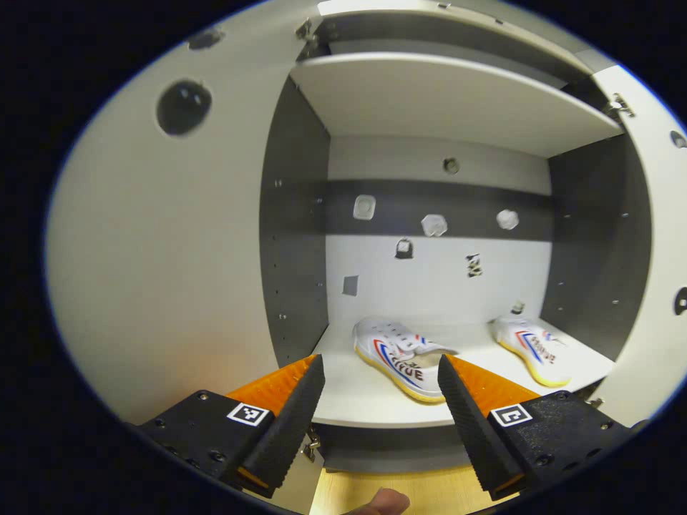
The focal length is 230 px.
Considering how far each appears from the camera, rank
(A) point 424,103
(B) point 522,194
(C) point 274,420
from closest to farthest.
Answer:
1. (C) point 274,420
2. (A) point 424,103
3. (B) point 522,194

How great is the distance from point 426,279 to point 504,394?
363 mm

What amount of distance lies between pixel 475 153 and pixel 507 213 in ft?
0.506

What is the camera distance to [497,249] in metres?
0.380

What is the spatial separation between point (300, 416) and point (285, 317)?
0.162 meters

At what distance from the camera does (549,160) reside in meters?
0.309

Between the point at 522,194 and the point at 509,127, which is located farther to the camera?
the point at 522,194

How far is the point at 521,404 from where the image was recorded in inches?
2.04

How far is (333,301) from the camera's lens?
46.4 cm

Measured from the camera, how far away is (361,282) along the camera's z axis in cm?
44.4

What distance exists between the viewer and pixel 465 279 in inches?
15.97

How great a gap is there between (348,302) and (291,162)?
327 millimetres

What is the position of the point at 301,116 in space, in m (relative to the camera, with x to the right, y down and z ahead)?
(-0.062, -0.198, 0.233)

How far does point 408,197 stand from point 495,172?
0.195 metres

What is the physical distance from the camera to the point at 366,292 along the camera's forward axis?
1.470ft

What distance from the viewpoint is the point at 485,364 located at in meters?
0.272

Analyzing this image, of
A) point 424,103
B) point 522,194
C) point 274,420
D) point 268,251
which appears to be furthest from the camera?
point 522,194

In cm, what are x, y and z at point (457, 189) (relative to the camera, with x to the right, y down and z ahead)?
(21.1, -14.8, 37.5)

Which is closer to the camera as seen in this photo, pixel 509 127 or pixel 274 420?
pixel 274 420

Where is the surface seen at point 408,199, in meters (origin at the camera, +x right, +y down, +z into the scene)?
(0.118, -0.121, 0.395)

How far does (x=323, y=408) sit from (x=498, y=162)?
0.554 meters

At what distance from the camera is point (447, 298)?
422mm

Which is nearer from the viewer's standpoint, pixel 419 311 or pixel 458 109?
pixel 458 109
